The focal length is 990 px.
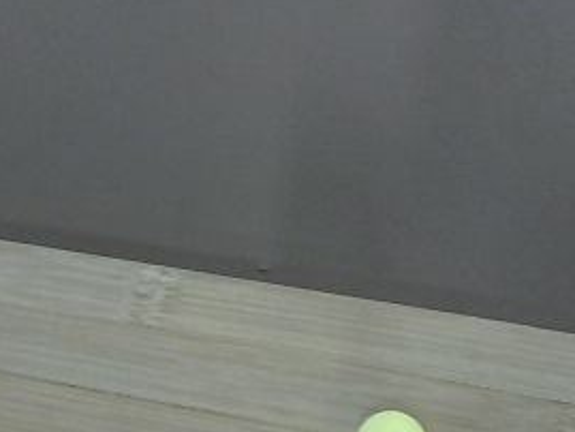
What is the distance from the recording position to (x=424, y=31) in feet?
1.071

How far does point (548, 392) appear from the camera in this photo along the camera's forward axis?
0.284 meters

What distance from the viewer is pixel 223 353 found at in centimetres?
31.7

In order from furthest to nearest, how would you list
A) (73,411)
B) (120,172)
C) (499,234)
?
(120,172), (73,411), (499,234)

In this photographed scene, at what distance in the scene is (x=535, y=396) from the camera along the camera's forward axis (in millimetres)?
285

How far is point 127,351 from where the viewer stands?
1.074ft

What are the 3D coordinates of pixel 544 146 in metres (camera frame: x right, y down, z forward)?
(0.082, -0.022, 0.309)

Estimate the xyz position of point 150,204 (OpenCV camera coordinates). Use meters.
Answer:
(-0.046, -0.004, 0.347)

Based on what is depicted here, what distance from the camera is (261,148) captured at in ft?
1.108

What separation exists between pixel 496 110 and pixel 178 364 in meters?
0.130

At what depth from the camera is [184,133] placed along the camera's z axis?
34.7 centimetres

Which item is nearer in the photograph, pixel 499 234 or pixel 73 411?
pixel 499 234

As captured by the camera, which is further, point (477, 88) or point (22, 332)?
point (22, 332)

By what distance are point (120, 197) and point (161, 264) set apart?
2.8 centimetres

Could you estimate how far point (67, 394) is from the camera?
33.1 centimetres

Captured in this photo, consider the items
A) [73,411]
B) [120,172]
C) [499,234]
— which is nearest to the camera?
[499,234]

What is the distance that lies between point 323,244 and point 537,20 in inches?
4.00

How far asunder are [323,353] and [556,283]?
7.6 cm

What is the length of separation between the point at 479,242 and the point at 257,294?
7.2 centimetres

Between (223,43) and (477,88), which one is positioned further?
(223,43)

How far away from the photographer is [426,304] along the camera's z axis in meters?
0.313

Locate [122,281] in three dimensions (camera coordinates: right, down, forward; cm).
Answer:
(-5.2, 2.1, 33.1)
